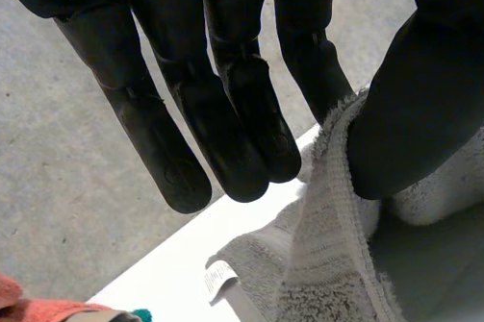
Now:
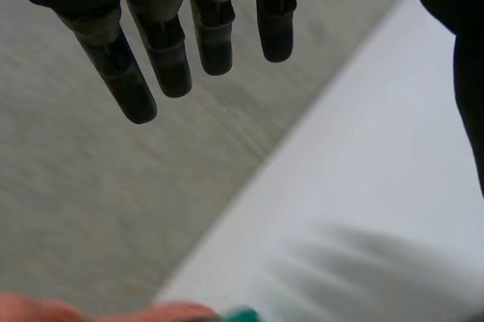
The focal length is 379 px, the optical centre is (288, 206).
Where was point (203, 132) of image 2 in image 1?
[154, 180]
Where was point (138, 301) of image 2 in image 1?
hidden
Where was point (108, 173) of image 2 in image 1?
[65, 197]
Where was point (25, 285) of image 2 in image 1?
out of view
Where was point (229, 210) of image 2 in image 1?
[160, 248]
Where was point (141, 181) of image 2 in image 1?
[92, 208]
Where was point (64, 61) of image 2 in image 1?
[55, 104]
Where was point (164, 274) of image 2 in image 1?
[89, 290]
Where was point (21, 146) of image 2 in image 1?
out of view
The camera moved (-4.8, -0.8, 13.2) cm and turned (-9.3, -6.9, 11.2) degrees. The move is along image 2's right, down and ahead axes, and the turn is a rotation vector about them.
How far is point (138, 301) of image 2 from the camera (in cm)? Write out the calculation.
Same point in image 1: hidden, so can't triangulate
Depth by eye ≈ 51.8 cm
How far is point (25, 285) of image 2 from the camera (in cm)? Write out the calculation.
Same point in image 1: out of view, so can't triangulate
Depth by eye ≈ 45.5 cm
